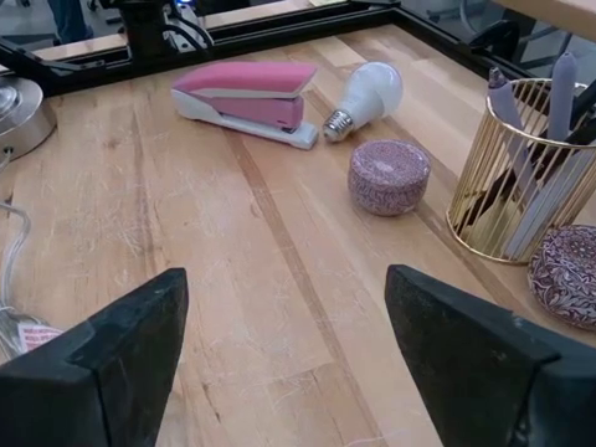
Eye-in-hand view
With the small purple round cap at (x=390, y=176) as the reference, the pink stapler lies to the left in the picture.
The way the small purple round cap at (x=390, y=176) must go, vertically in the frame, to land at the pink stapler is up.
